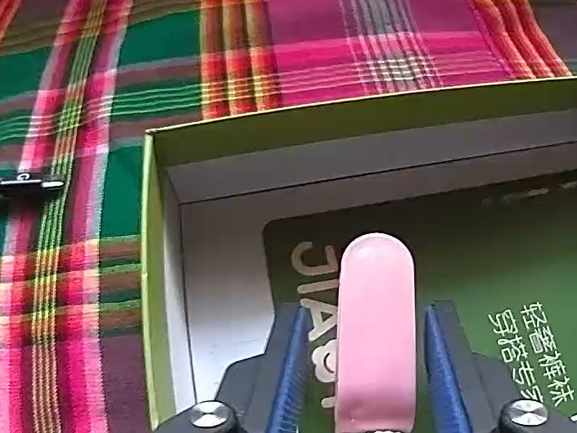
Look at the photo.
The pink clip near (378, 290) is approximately 1.8 cm in width.
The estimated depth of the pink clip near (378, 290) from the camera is 11.6 cm.
